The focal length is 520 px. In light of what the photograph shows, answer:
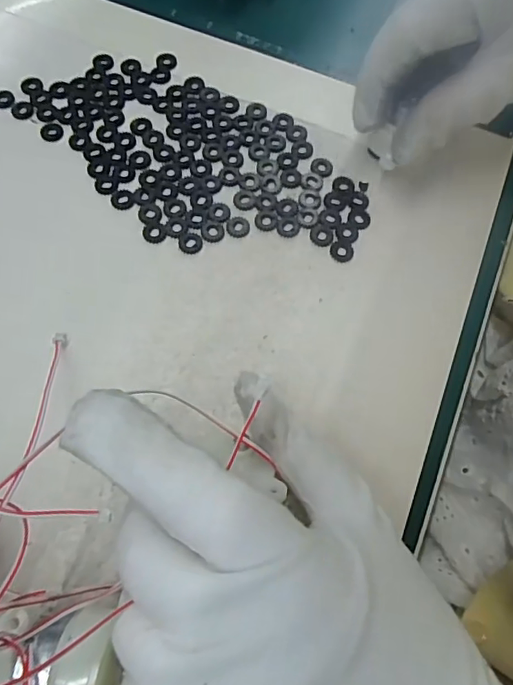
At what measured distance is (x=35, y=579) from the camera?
0.609 feet

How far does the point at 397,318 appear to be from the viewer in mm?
221

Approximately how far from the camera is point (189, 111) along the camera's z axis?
10.22 inches

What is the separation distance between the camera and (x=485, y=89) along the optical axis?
0.662 feet

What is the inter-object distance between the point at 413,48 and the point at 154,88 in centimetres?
13.5

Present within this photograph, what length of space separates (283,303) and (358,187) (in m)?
0.073

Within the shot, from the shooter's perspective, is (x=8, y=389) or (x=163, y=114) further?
(x=163, y=114)

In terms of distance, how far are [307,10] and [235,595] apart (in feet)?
0.990

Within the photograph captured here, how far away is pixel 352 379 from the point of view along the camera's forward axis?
0.215 meters

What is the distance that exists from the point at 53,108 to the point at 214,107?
0.080m

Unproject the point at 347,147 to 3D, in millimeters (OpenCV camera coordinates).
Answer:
(46, -98, 256)

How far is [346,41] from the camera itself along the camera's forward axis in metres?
0.284

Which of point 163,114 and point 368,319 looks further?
point 163,114

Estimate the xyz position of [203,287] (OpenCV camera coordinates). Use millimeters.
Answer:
(-24, -25, 228)

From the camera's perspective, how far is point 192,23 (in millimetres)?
282

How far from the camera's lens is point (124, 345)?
0.219 m

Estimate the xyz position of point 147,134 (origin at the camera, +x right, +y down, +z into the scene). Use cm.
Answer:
(-5.4, -10.3, 25.3)

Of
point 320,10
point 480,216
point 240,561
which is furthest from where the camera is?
point 320,10

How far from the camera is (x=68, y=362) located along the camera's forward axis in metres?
0.214

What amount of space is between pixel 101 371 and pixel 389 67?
6.69 inches

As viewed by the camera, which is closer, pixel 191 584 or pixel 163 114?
pixel 191 584

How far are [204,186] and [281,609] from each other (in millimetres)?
182

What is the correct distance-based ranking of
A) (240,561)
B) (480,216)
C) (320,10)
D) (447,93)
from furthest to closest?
(320,10)
(480,216)
(447,93)
(240,561)
